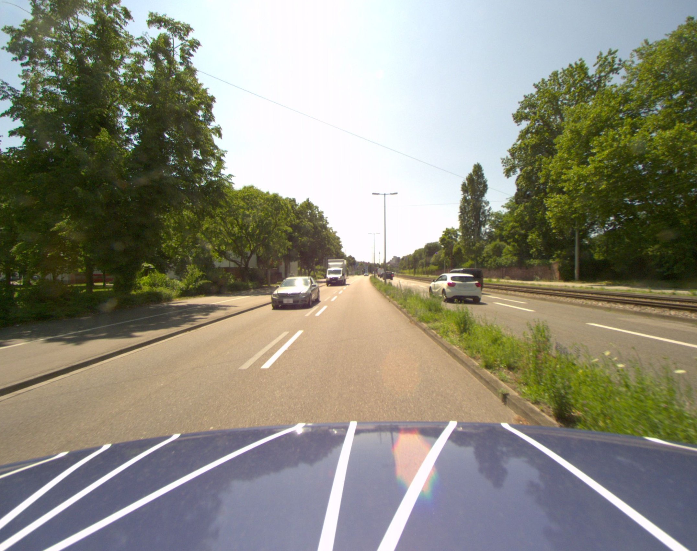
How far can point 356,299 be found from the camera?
17402mm

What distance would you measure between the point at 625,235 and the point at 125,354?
35.4 meters

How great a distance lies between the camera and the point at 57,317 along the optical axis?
9690 millimetres

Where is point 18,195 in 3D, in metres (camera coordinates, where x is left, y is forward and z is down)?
(11.52, 10.54, -2.78)

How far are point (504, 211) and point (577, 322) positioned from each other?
65.4 m

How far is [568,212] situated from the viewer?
88.3 ft

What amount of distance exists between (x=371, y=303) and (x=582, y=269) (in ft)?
96.9

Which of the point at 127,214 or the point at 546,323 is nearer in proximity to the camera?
the point at 546,323

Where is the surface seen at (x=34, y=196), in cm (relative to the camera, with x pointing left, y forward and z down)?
(1255, 1204, -315)

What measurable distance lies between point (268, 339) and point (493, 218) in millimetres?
60838

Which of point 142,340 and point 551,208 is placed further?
point 551,208

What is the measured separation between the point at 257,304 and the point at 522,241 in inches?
1469

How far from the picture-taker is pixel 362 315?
11.2 meters

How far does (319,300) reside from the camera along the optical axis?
16.6 m

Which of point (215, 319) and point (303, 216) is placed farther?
point (303, 216)

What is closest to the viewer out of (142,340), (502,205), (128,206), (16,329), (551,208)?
(142,340)

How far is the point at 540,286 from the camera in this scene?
89.1 ft

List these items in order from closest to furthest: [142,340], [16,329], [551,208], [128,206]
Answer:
[142,340] → [16,329] → [128,206] → [551,208]

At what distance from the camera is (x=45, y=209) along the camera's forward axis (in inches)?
466

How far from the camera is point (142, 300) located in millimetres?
13735

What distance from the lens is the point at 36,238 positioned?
81.9ft

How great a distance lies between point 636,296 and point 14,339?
26.4m

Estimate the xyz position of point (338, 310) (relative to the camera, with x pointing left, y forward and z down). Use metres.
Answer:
(0.44, 12.95, 1.54)
